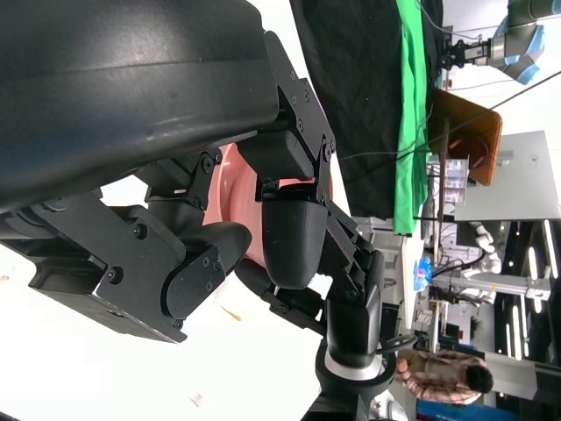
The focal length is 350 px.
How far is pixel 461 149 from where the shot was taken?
1.09m

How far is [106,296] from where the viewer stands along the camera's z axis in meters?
0.08

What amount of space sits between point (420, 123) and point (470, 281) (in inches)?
70.34

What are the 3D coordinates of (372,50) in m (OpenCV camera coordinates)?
(0.200, -0.366, 0.789)

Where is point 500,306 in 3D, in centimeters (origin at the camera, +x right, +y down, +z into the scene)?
(215.2, 96.2, 345.1)

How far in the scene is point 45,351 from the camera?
0.21 m

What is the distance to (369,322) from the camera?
9.50 inches

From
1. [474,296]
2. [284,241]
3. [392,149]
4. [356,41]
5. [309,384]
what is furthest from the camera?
[474,296]

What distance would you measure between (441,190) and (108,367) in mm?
966

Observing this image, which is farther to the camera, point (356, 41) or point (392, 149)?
point (392, 149)

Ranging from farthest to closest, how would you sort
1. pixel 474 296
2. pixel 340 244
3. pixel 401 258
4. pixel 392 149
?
pixel 474 296
pixel 401 258
pixel 392 149
pixel 340 244

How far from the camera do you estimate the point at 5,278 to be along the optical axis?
0.611ft

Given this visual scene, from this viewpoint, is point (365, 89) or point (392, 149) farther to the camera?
point (392, 149)

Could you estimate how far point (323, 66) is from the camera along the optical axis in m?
0.84

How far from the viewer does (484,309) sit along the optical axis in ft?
11.55

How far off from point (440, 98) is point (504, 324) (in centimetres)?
318.3

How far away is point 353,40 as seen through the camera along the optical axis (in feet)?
2.58

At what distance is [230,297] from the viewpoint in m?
0.38

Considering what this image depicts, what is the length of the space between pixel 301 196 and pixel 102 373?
21.1 centimetres

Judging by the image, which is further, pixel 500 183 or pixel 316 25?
pixel 500 183

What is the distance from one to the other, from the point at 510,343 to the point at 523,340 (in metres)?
0.12

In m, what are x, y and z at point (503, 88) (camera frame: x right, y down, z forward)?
(1.124, -0.632, 1.773)

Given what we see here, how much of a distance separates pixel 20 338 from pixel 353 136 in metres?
0.88
